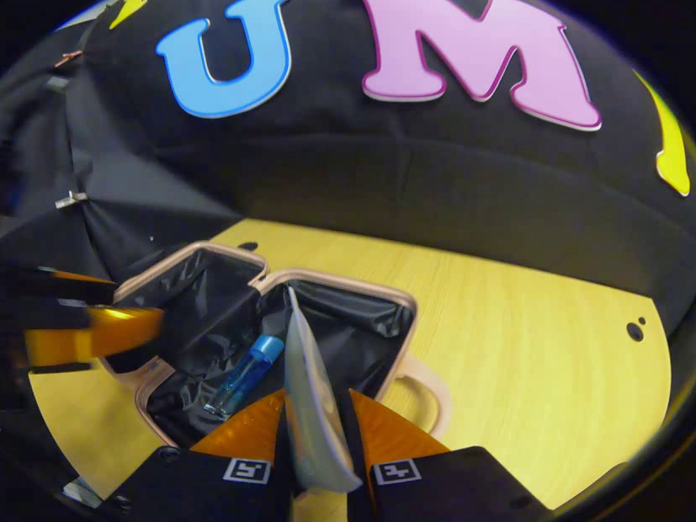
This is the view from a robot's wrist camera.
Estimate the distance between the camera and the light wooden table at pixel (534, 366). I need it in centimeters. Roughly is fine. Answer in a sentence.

The camera is 28 centimeters from the light wooden table at pixel (534, 366).

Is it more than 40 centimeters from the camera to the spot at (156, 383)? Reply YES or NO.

NO

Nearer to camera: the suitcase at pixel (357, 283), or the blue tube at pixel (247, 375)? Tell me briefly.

the blue tube

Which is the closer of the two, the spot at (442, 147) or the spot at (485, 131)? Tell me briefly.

Pretty sure it's the spot at (485, 131).

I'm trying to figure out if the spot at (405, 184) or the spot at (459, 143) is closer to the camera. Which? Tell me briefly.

That would be the spot at (459, 143).

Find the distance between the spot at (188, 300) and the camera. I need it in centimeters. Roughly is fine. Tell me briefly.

Looks like 36 centimeters.

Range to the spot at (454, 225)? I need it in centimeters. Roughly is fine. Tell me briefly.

Somewhere near 46 centimeters.

